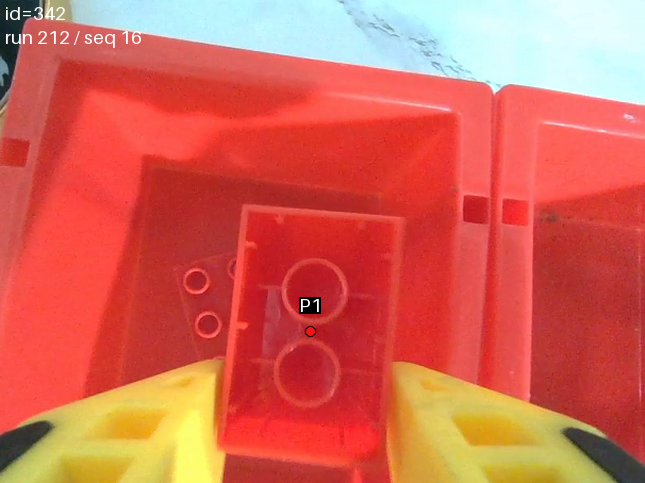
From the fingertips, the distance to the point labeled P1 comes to 0.8 inches.
